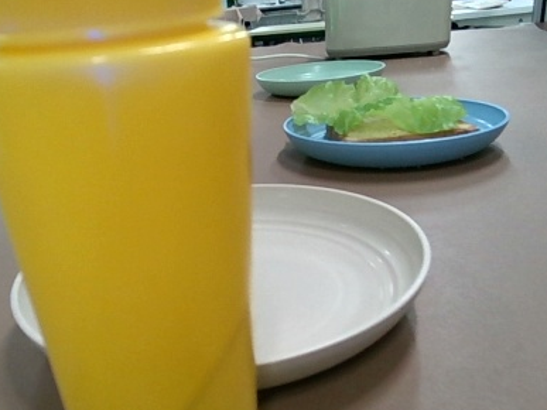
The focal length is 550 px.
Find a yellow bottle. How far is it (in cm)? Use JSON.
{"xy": [108, 98], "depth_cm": 6.3}
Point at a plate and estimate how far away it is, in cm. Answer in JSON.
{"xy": [339, 265], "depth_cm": 28.5}
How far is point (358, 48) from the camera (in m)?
1.106
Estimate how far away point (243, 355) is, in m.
0.093
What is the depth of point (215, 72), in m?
0.068
